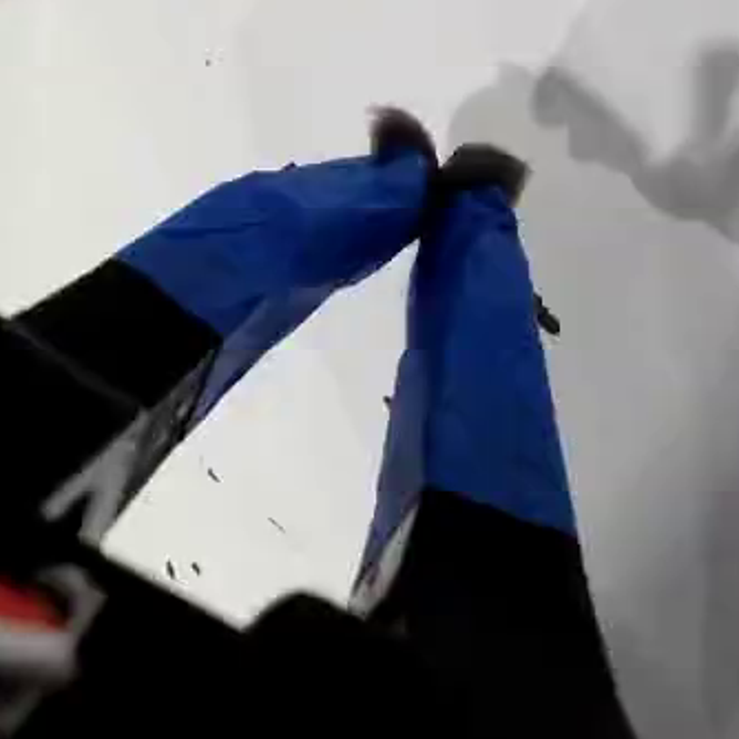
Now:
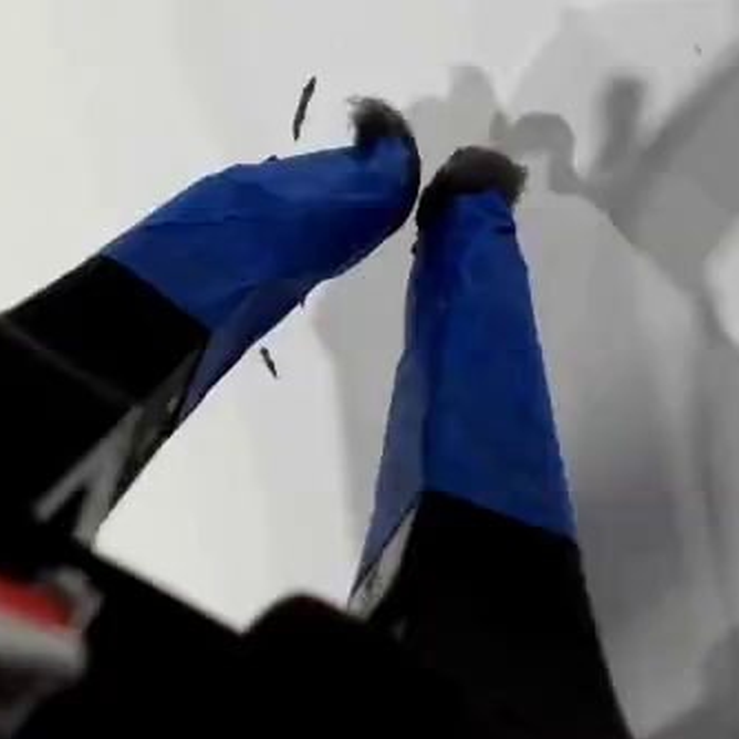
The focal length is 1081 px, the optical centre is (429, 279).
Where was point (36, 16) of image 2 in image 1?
[140, 136]
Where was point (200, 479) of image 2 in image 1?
[348, 553]
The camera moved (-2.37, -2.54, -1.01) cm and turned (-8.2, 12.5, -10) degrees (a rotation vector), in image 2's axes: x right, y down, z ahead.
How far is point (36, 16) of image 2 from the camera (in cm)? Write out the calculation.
In image 1: (140, 136)
Lens distortion: small
Corrected for the turn = (140, 136) rotated by (8.2, -12.5, 10) degrees = (-99, -123)
Parallax in y = -123 - 16 = -139 px
Pixels from centre = -123 - 279 = -402 px
Depth = (focal length × move down - pixels from centre × move ahead) / parallax = (1081 × (-2.54) - (-402) × (-1.01)) / (-139) = (-2745.74 - 406.02) / (-139) = -3151.76 / (-139) = 22.7 cm
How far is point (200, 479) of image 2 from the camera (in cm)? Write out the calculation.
In image 1: (348, 553)
Lens distortion: small
Corrected for the turn = (348, 553) rotated by (8.2, -12.5, 10) degrees = (74, 362)
Parallax in x = 74 - 200 = -126 px
Pixels from centre = 74 - 429 = -355 px
Depth = (focal length × move right - pixels from centre × move ahead) / parallax = (1081 × (-2.37) - (-355) × (-1.01)) / (-126) = (-2561.97 - 358.55) / (-126) = -2920.52 / (-126) = 23.2 cm
